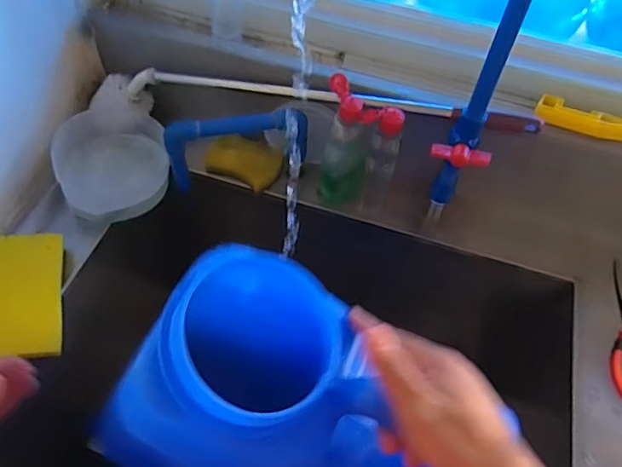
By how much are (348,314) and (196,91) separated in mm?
484

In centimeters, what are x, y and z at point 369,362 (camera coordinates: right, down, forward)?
(3.7, 8.2, 33.0)

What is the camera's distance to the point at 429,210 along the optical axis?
0.719 meters

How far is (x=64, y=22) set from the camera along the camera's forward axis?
2.159 feet

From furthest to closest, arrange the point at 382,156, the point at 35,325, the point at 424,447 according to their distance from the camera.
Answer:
the point at 382,156
the point at 35,325
the point at 424,447

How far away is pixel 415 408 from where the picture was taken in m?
0.315

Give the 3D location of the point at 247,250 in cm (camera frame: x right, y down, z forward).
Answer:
(-4.6, 1.3, 37.7)

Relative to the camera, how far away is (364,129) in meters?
0.635

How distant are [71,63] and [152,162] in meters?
0.174

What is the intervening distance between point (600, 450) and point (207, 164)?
58.8 centimetres

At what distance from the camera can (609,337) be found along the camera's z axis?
0.632 metres

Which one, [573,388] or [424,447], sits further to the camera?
[573,388]

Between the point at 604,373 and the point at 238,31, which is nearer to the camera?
the point at 604,373

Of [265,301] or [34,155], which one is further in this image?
[34,155]

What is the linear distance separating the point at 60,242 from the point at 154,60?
27.2 centimetres

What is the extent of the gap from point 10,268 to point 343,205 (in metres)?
0.417

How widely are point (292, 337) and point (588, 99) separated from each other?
2.322 feet

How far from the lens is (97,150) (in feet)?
2.293

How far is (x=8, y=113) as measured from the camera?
59.1cm

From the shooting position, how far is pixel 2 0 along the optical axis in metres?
0.547

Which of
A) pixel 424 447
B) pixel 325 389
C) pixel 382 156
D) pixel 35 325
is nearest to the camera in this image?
pixel 424 447

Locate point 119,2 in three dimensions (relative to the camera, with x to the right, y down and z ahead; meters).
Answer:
(-0.277, -0.335, 0.746)

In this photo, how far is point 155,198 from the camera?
0.702 metres
